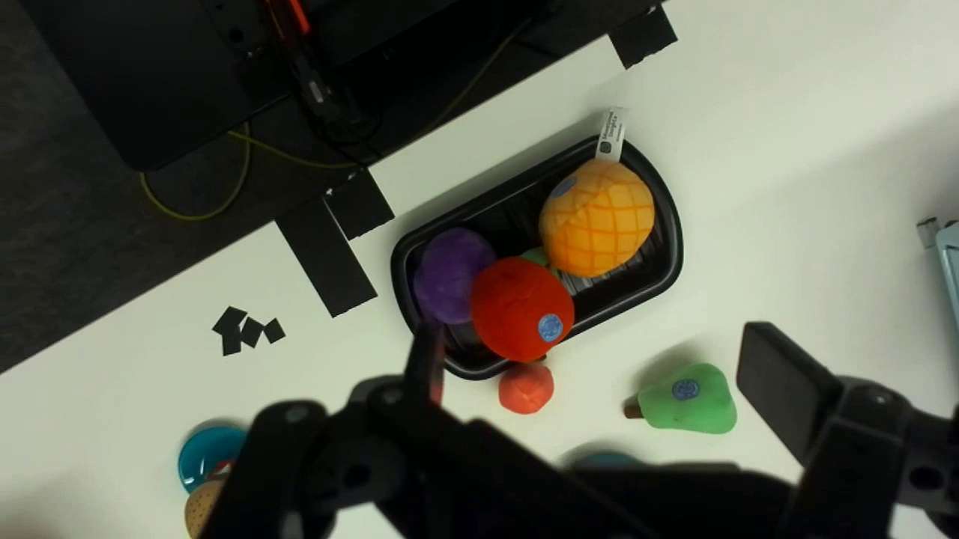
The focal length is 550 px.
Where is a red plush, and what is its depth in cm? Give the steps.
Position in the image: (521, 302)
Edge pixels: (484, 270), (551, 346)
Apparent size = sqrt((551 - 484)^2 + (346 - 270)^2) = 101 px
True size: about 7.7 cm
Distance from the camera = focal length * true size / apparent size = 550 * 7.7 / 101 = 41.9 cm
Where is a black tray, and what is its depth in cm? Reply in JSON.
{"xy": [500, 214], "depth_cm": 48.7}
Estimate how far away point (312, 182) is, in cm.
128.8
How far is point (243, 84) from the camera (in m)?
0.477
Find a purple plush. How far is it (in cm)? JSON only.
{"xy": [458, 255], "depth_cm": 45.2}
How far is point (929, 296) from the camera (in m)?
0.522
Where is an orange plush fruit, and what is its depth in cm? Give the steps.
Position in the image: (597, 215)
Edge pixels: (548, 257), (643, 182)
Apparent size = sqrt((643 - 548)^2 + (257 - 182)^2) = 121 px
True size: about 9.4 cm
Distance from the camera = focal length * true size / apparent size = 550 * 9.4 / 121 = 42.7 cm
